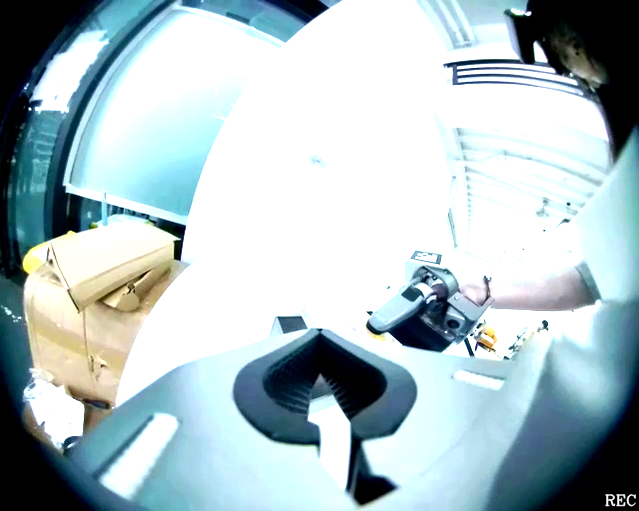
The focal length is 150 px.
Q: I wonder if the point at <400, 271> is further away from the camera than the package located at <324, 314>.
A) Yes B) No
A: A
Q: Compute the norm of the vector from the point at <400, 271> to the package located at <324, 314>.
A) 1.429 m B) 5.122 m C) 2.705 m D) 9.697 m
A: A
